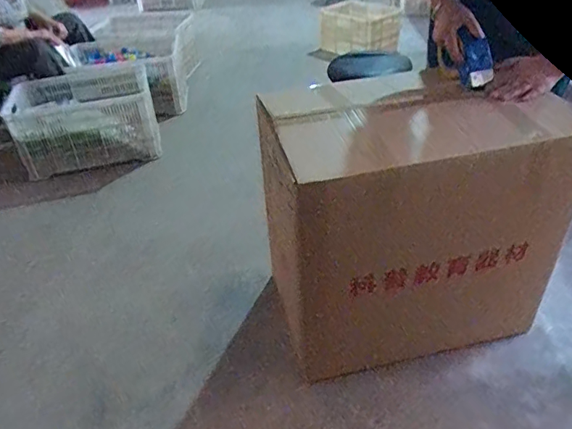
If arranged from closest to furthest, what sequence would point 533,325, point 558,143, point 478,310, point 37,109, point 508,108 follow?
point 558,143 < point 508,108 < point 478,310 < point 533,325 < point 37,109

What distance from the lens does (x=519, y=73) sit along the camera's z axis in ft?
3.58

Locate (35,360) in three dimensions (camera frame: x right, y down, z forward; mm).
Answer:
(-778, 453, 1469)

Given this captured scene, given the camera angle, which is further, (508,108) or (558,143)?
(508,108)

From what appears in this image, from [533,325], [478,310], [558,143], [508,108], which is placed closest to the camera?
[558,143]

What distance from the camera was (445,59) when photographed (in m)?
1.23

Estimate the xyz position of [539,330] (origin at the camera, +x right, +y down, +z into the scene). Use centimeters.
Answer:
(68.3, 31.5, 131.6)

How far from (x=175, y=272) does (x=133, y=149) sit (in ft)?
2.99

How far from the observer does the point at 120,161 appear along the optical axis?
236.0 centimetres

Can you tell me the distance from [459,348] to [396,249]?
0.40 meters

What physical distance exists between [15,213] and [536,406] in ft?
6.50

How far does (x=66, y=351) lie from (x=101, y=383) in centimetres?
21.8

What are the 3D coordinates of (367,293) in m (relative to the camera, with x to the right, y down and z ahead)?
(0.187, 0.182, 1.108)

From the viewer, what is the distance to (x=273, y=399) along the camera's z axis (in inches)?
48.19

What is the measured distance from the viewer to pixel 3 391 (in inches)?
56.43

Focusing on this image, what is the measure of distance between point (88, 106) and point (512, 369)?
1.90 metres

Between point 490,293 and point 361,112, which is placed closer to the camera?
point 361,112

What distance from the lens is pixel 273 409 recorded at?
1.21 meters

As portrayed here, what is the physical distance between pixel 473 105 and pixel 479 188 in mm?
205

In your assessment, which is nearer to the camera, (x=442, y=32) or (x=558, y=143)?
(x=558, y=143)

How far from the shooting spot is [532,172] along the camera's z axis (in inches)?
38.86

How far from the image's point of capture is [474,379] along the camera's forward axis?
120.5 centimetres

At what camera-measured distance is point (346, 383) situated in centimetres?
121.5
